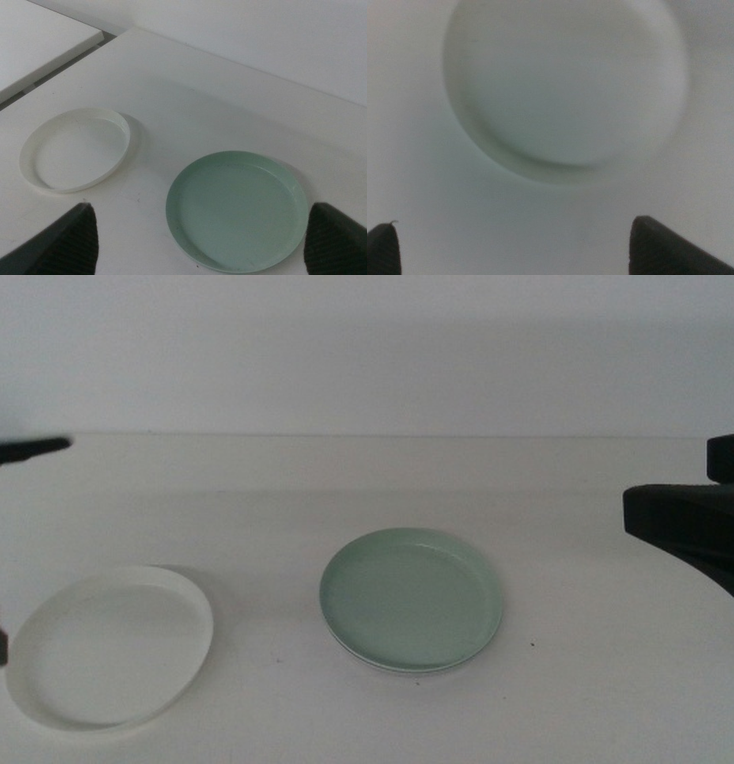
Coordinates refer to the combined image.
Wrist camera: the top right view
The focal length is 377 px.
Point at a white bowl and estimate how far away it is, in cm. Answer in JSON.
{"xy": [565, 84], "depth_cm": 30.4}
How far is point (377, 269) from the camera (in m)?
0.099
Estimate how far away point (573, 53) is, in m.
0.308
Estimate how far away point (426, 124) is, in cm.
29.5
